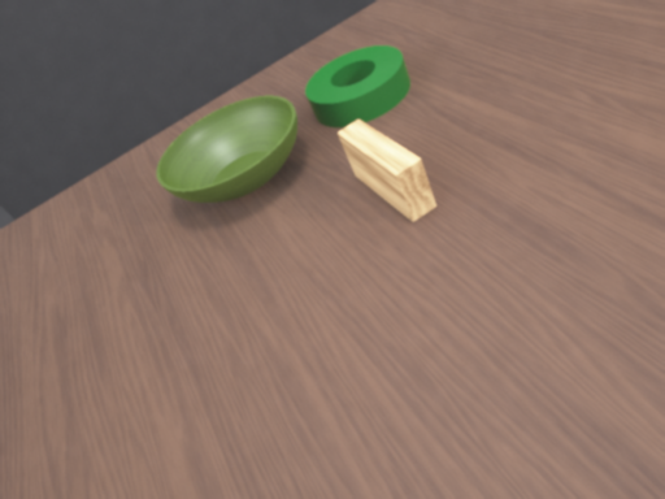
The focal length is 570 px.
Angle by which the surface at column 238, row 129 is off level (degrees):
48 deg
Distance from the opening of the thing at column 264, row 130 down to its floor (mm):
27 millimetres
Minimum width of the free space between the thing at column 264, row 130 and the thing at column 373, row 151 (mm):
36 millimetres
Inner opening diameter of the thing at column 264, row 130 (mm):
92 millimetres
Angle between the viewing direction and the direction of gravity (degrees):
51 deg
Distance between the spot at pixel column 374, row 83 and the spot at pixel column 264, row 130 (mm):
81 millimetres
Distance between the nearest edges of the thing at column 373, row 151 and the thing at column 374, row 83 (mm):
49 millimetres
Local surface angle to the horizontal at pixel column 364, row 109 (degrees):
90 deg
